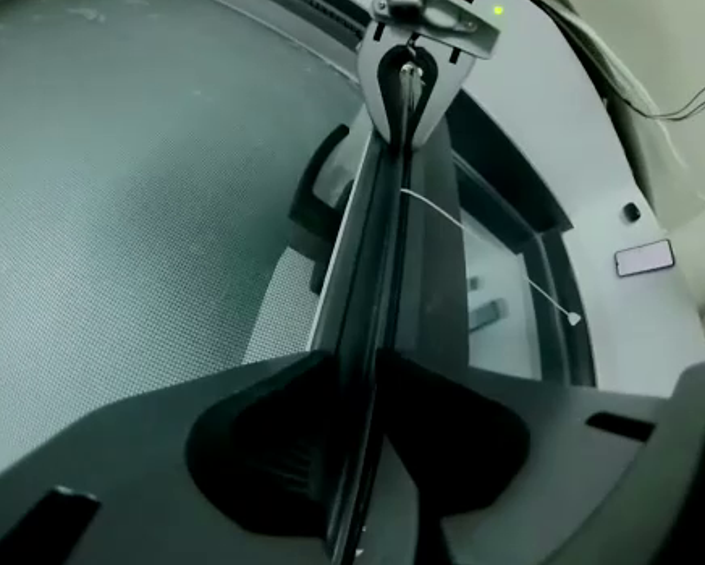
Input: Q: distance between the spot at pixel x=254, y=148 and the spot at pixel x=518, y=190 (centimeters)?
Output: 69.7 cm.
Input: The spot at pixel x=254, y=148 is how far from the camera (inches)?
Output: 8.1 in.
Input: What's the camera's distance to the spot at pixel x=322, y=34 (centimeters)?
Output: 29.6 cm.
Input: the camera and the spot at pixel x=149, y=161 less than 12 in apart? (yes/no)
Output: Yes.
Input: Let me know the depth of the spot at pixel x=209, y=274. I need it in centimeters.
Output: 16.1 cm.
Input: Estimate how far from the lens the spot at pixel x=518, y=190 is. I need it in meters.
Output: 0.585 m.
